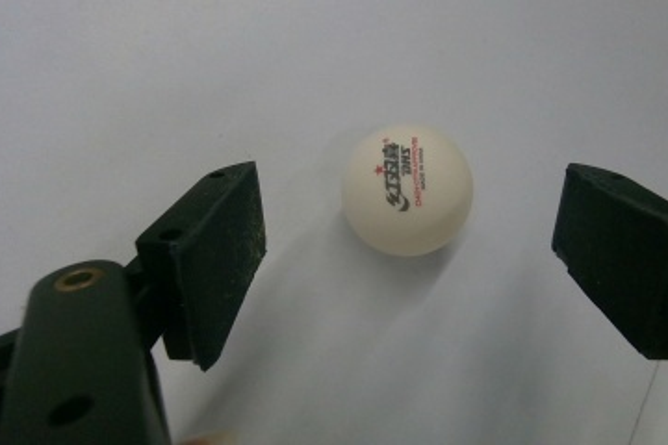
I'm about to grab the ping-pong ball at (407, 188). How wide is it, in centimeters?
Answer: 3.7 cm
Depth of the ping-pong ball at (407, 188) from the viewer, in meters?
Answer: 0.104 m
